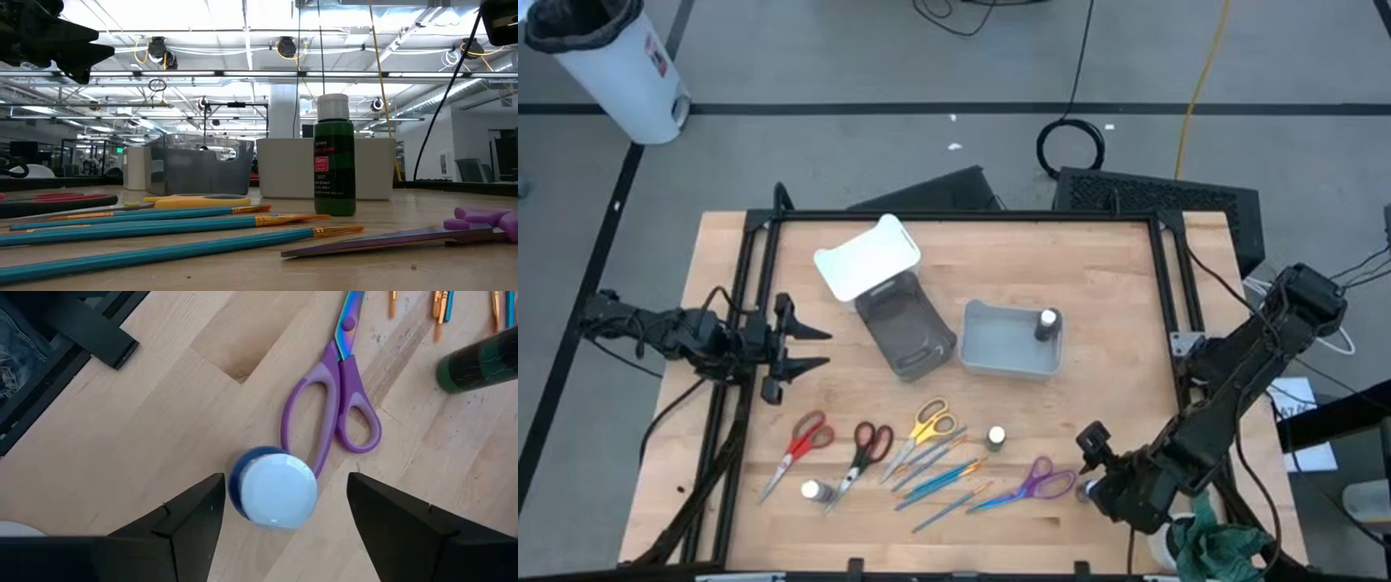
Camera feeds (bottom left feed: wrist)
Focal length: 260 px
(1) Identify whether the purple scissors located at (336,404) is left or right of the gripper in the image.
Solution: right
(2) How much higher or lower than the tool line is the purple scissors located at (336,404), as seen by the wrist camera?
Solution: 12 mm up
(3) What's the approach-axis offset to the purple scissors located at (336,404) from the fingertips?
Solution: 91 mm
